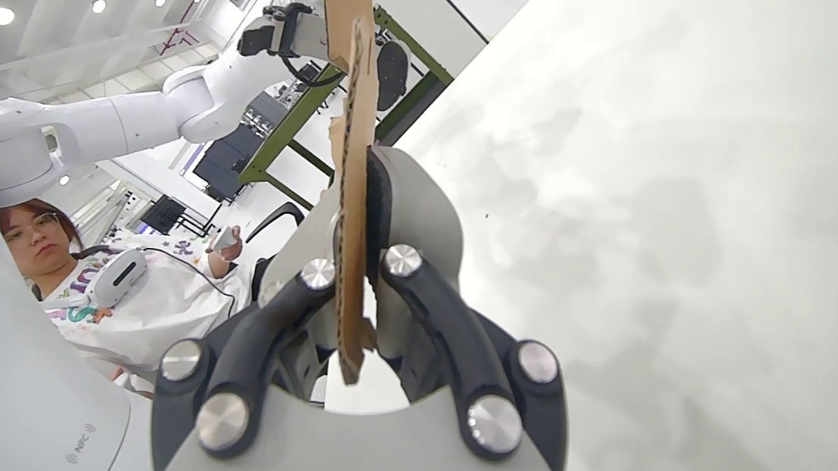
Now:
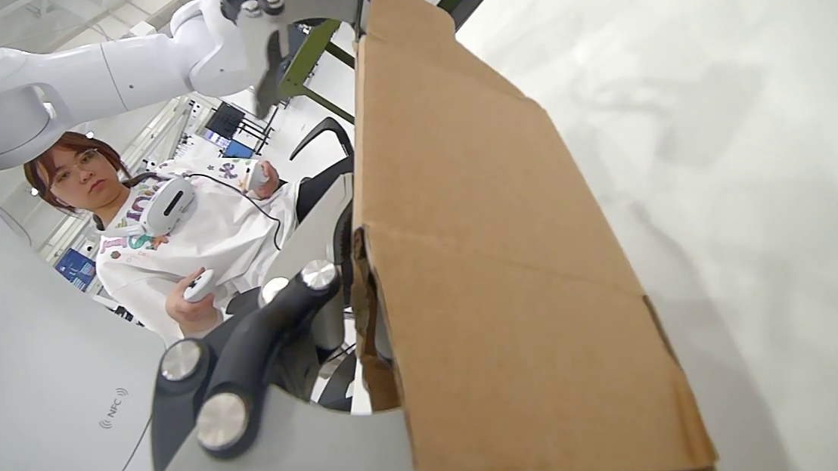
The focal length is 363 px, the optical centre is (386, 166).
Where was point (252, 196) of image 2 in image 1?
[206, 274]
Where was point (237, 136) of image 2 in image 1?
[173, 231]
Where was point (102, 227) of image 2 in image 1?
[41, 297]
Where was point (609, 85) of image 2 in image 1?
[514, 155]
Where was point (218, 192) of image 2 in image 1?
[171, 267]
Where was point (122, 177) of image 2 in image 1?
[72, 248]
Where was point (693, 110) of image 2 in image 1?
[560, 163]
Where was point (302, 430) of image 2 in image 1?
on the gripper
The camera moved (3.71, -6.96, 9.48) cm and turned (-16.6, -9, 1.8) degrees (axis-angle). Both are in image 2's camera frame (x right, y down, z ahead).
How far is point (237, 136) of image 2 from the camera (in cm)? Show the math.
Match in image 1: (173, 231)
Lens distortion: small
With the camera's turn undone = (173, 231) rotated by (16.6, 9, -1.8) degrees = (246, 129)
Shift in x = 246 - 237 = 9 px, too small to triangulate
Depth ~ 476.9 cm
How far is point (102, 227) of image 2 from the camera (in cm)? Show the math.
Match in image 1: (41, 297)
Lens distortion: too large to triangulate
Depth ~ 86.1 cm
